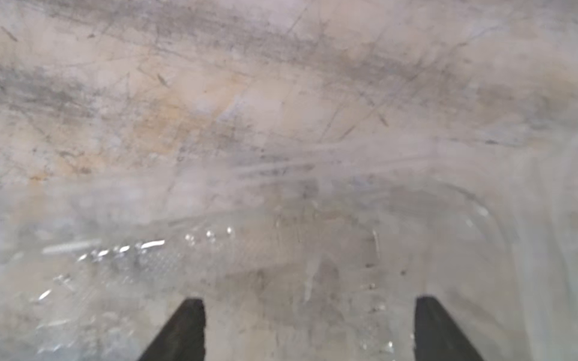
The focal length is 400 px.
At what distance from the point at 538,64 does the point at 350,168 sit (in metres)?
0.067

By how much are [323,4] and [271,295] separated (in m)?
0.086

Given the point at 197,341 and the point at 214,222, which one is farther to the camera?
the point at 214,222

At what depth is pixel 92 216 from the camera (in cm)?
13.4

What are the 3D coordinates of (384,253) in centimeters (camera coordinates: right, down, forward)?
(2.9, 2.0, 12.6)

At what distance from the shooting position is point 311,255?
0.128m

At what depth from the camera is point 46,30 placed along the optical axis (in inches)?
5.21

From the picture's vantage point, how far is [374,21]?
0.402ft

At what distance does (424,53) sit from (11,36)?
0.137 metres

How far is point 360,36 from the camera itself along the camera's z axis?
123 mm

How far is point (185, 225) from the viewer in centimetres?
13.2

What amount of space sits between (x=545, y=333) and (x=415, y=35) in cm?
9.0

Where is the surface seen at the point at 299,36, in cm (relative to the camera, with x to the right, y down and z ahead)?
(0.3, -4.4, 12.5)

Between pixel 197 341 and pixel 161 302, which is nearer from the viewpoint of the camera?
pixel 197 341

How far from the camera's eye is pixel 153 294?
0.438 feet

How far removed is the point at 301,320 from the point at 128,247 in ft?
0.187

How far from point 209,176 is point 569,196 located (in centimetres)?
11.0

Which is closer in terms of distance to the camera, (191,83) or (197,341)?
(197,341)

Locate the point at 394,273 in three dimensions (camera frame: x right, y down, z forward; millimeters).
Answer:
(32, 25, 126)

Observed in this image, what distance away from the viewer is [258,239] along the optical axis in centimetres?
13.0

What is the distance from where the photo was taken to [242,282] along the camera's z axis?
13.1 cm
